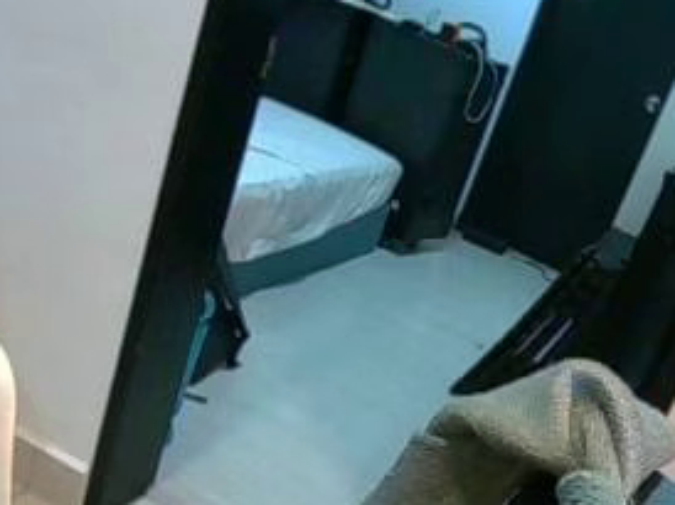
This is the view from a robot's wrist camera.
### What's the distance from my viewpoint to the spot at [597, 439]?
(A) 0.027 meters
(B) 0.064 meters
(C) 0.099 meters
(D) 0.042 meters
(C)

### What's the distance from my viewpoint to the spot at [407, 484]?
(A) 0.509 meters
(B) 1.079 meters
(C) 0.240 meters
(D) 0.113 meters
(D)

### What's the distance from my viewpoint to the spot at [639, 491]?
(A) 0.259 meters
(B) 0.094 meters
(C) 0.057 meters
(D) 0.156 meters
(B)

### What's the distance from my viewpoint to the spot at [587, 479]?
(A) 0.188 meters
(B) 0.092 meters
(B)

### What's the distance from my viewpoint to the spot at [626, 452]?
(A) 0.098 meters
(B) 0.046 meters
(A)

